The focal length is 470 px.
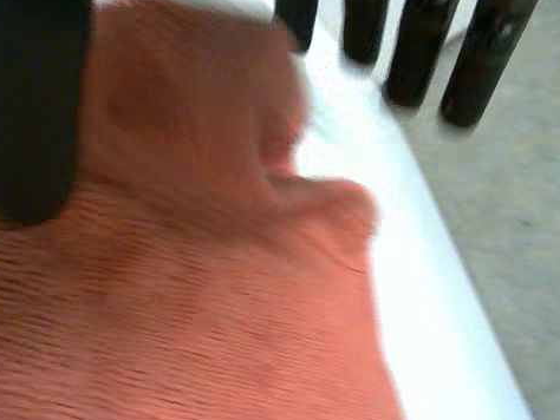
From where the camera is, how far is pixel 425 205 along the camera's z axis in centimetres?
65.8

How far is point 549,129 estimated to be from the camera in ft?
2.129

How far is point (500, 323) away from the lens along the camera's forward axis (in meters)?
0.601

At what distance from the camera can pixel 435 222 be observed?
0.654m

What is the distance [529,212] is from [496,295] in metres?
0.122

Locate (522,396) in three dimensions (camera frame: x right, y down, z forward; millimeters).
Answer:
(290, 224, 556)

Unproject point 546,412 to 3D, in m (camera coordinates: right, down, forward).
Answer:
(0.308, 0.234, 0.538)

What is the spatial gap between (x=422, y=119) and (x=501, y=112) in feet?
0.430

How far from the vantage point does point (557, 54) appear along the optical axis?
2.241 ft

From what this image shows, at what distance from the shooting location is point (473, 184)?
0.692 metres

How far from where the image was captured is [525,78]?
700 millimetres

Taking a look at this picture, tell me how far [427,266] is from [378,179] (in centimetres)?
11.1

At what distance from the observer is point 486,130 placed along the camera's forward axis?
71.1 centimetres

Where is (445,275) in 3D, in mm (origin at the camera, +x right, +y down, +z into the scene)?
(200, 79, 560)

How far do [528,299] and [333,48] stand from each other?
45.4 centimetres

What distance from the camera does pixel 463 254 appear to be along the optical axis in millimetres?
662
